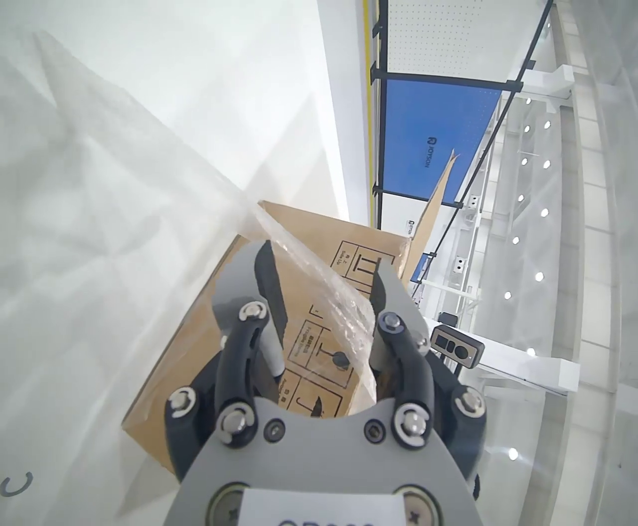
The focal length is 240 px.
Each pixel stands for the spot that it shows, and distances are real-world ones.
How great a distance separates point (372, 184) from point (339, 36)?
1.754 metres

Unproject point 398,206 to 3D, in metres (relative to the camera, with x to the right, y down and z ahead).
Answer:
(1.026, -0.802, 3.373)

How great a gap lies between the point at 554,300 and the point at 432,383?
20.895 feet

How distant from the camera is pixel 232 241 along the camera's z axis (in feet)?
0.781

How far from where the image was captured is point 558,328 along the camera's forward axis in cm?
451.0

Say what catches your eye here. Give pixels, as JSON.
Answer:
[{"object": "clear plastic bag", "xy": [319, 279]}, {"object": "small C-shaped ring", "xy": [18, 484]}]

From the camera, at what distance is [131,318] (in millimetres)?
166

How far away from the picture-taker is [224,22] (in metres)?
0.159

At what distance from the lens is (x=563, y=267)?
456.7cm

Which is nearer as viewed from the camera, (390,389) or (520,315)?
(390,389)

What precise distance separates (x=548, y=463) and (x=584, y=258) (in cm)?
377.0

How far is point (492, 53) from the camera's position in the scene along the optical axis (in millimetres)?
1542

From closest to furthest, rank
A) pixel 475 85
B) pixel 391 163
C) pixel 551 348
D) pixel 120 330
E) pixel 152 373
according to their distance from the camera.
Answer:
pixel 120 330, pixel 152 373, pixel 475 85, pixel 391 163, pixel 551 348

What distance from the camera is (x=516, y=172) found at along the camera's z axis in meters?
5.406

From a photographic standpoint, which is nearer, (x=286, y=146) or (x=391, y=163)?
(x=286, y=146)

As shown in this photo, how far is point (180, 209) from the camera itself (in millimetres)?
178

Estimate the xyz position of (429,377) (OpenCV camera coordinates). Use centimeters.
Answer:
(3.2, 3.5, 7.1)

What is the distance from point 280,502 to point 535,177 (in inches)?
289.12
